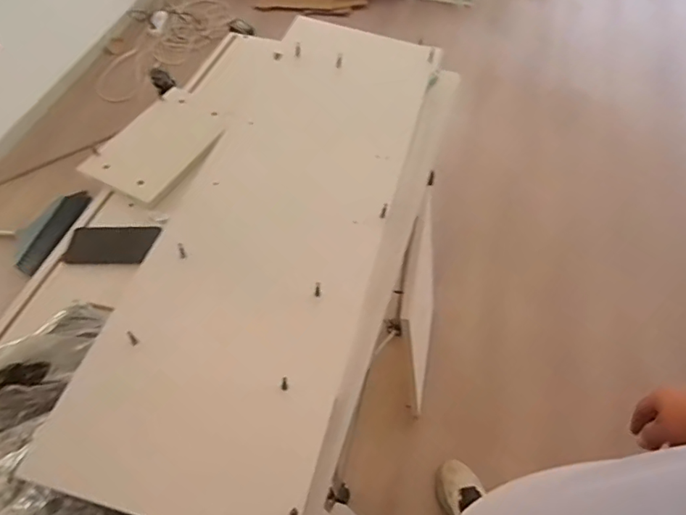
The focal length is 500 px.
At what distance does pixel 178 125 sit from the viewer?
107.3 centimetres

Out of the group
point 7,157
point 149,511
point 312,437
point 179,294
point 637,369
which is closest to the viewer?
point 149,511

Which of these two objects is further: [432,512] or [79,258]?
[432,512]

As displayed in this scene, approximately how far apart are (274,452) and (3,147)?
2380 millimetres

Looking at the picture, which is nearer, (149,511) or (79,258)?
(149,511)

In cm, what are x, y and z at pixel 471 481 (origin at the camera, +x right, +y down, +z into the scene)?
(34.1, 59.4, 133.4)

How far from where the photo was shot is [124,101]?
2.456 meters

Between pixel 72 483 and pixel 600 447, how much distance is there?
73.50 inches

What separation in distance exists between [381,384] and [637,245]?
1.183m

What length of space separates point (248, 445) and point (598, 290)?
1705mm

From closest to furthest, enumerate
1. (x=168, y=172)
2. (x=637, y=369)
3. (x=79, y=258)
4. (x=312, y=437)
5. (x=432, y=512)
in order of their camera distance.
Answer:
(x=312, y=437)
(x=79, y=258)
(x=168, y=172)
(x=432, y=512)
(x=637, y=369)

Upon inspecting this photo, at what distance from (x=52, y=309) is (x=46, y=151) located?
75.72 inches

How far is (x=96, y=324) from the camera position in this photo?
0.778 meters

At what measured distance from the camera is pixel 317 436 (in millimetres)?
660

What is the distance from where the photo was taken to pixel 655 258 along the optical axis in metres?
1.899

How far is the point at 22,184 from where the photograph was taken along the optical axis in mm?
2364

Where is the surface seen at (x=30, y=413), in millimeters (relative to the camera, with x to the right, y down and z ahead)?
(-445, 222, 719)

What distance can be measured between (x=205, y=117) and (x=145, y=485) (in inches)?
29.99

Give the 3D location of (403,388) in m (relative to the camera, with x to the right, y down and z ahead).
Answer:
(0.175, 0.378, 1.455)

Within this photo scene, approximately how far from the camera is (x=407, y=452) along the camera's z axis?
1394 mm

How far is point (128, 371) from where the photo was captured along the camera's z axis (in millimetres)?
682

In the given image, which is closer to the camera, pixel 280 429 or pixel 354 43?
pixel 280 429

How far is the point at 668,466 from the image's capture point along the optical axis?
317 mm
